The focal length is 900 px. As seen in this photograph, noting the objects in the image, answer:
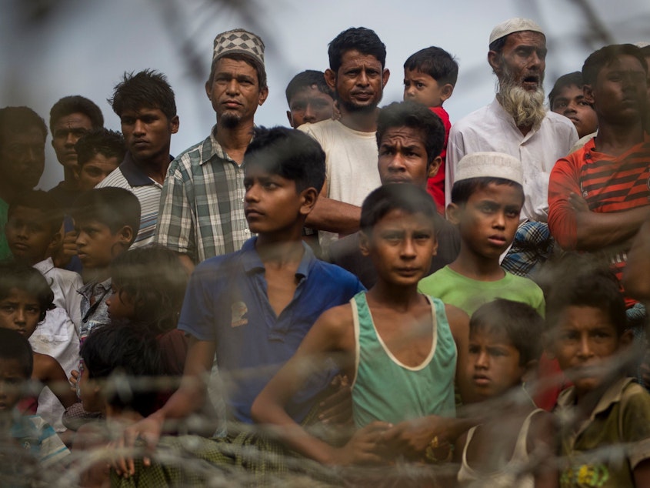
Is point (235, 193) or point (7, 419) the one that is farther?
point (235, 193)

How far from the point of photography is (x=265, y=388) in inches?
69.5

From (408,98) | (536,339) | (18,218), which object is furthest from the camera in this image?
(408,98)

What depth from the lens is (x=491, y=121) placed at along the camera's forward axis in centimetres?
262

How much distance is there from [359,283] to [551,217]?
0.53 m

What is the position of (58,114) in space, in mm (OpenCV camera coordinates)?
(-187, -91, 635)

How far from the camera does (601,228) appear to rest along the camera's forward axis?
1962mm

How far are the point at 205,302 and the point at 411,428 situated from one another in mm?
581

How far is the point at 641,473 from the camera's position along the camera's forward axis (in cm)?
158

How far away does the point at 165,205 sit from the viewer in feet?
7.71

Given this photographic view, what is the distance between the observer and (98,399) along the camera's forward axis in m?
2.26

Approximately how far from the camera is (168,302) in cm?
237

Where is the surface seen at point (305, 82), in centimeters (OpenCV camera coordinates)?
(-8, -63, 354)

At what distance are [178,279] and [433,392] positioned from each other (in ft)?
2.76

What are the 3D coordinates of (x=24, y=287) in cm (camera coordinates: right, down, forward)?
(-86, 12, 259)

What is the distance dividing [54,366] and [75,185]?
5.33 feet

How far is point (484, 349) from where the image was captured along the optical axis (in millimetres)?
1819

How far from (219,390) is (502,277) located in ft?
2.32

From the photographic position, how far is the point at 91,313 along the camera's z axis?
2.65m

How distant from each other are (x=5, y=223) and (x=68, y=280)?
1782mm

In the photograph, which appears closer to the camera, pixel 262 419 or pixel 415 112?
pixel 262 419

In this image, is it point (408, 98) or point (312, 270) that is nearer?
point (312, 270)

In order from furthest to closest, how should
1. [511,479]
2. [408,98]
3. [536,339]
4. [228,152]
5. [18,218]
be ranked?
1. [408,98]
2. [228,152]
3. [536,339]
4. [511,479]
5. [18,218]
